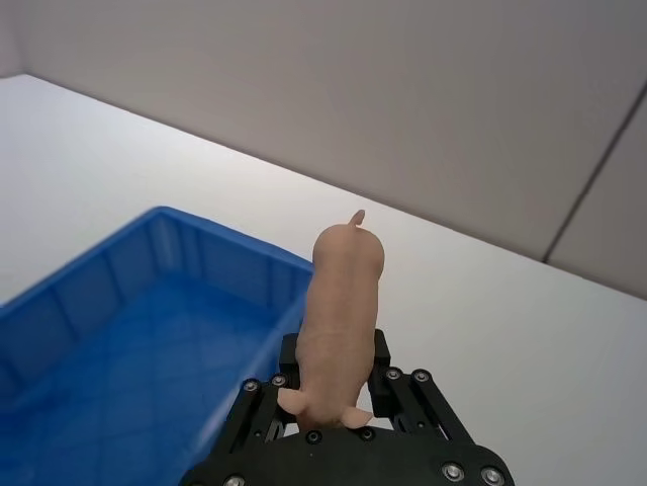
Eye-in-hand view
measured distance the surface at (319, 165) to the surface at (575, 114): 0.307 meters
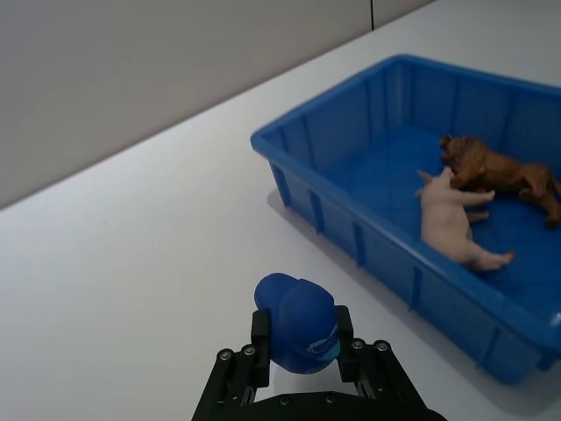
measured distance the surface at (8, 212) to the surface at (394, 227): 0.449 meters
